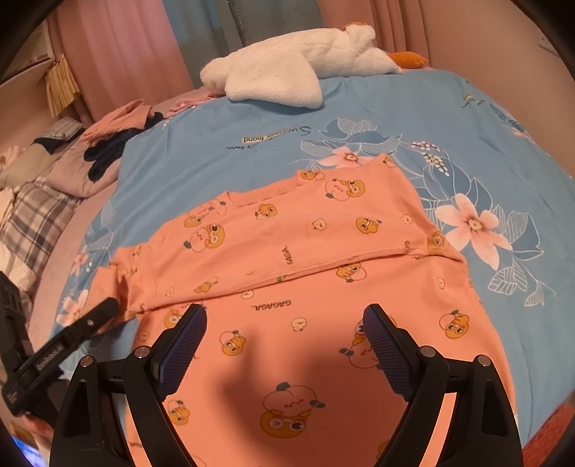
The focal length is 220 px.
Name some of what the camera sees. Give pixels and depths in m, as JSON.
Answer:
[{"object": "small peach shirt", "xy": [287, 251], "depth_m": 0.221}, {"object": "blue floral bedsheet", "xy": [395, 119], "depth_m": 0.345}, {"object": "white plush goose", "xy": [287, 68], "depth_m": 0.401}]

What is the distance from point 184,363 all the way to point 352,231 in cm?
18.5

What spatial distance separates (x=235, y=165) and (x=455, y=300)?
378mm

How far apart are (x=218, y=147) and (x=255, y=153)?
0.110 meters

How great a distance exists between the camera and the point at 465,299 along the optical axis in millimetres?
141

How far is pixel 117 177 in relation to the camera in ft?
1.903

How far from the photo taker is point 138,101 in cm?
55.2

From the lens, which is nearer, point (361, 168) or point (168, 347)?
point (168, 347)

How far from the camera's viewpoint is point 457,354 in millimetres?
119

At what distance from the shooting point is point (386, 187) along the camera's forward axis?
235 mm

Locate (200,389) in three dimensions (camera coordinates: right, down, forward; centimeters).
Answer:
(-7.3, 12.1, 14.9)

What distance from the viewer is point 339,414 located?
12.0 cm

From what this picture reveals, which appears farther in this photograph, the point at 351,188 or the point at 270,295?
the point at 351,188

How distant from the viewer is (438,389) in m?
0.048

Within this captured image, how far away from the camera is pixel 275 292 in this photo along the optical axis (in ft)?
0.649

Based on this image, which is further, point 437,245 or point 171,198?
point 171,198

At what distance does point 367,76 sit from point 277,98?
26.4cm

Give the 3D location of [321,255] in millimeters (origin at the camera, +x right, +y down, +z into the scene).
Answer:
(33, 8, 208)
